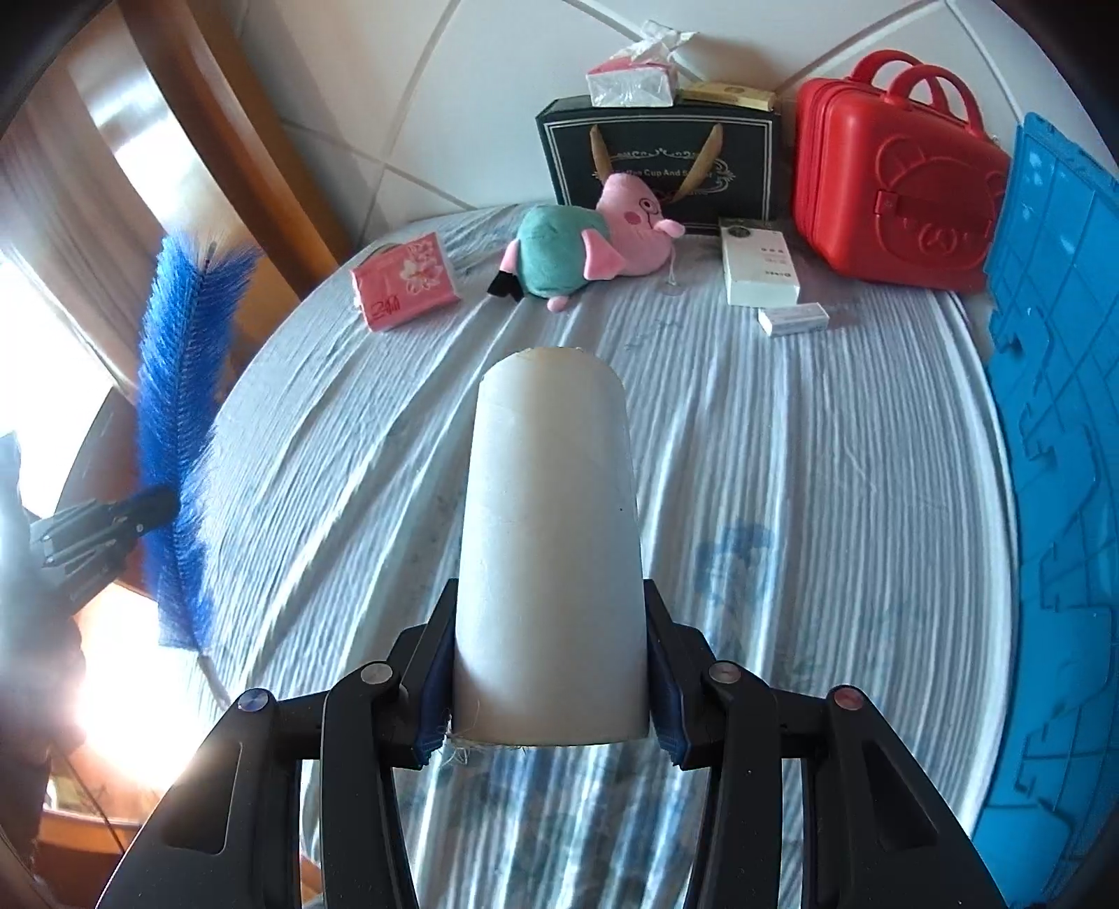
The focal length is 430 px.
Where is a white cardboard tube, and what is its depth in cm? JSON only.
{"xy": [553, 553], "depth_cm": 9.0}
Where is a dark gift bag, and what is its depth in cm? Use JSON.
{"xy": [658, 161], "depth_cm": 39.0}
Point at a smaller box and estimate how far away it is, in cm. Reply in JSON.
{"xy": [794, 320], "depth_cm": 35.1}
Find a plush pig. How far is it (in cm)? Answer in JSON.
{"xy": [588, 249], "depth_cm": 39.4}
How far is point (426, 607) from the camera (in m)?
0.316
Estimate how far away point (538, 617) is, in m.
0.083
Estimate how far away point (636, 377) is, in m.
0.377
